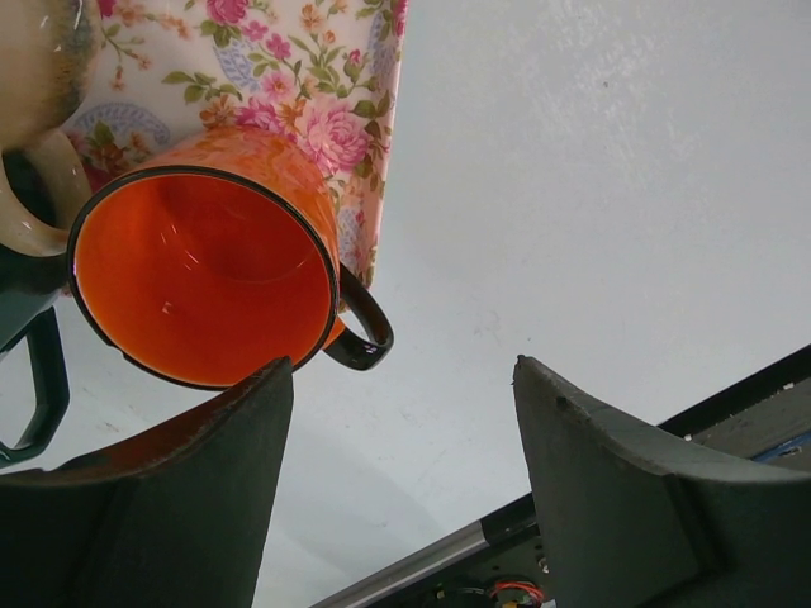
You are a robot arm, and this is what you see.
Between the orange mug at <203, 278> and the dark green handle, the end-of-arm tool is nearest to the orange mug.
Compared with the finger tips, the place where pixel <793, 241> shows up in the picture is higher.
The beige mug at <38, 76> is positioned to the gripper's left.
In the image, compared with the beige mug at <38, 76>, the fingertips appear lower.
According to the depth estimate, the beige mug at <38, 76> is 0.15 m from the camera.
